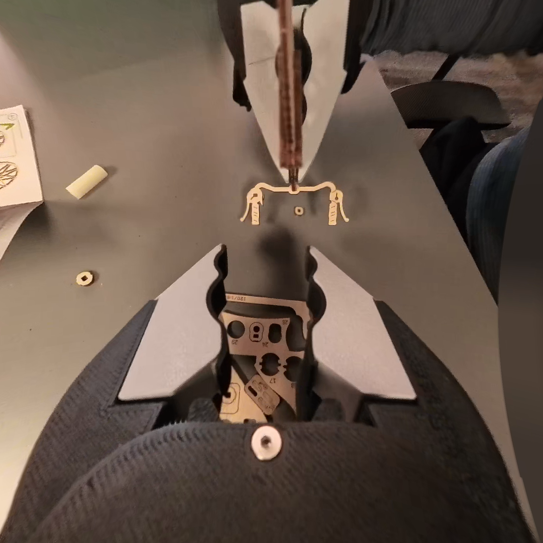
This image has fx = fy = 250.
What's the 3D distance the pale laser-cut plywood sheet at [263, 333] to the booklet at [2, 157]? 0.224 m
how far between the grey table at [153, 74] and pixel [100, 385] 0.276 m
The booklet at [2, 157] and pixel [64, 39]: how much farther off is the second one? 0.049 m
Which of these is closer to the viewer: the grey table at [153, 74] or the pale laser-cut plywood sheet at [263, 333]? the pale laser-cut plywood sheet
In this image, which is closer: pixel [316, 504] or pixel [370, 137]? pixel [316, 504]
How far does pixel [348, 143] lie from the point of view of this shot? 0.243 m
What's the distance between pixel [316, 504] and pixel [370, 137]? 0.288 m
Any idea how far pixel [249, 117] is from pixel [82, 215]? 0.164 m
